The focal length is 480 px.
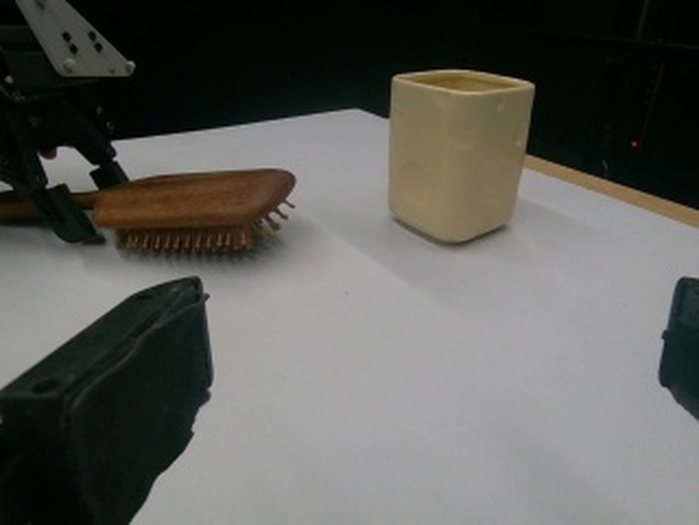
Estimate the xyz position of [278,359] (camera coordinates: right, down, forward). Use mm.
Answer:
(-36, 50, 248)

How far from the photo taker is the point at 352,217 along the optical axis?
1.290 feet

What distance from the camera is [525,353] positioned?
247 mm

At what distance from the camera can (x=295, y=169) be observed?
1.611ft

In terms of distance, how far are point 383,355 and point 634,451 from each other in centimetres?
12.2

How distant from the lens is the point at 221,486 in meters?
0.187

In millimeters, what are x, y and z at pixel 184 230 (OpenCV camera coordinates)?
(-108, -21, 325)

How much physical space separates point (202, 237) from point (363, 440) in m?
0.183

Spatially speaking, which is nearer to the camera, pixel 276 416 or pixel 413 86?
pixel 276 416

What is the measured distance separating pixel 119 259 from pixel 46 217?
0.058 meters

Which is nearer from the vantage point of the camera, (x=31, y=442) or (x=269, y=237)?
(x=31, y=442)

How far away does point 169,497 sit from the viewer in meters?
0.185

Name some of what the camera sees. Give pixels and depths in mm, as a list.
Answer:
- cup (459, 154): 308 mm
- hairbrush (193, 206): 314 mm

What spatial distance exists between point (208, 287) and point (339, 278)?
3.21 inches

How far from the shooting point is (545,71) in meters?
1.512

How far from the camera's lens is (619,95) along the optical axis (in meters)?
1.717

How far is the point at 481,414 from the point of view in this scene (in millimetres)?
212

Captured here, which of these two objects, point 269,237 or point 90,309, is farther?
point 269,237
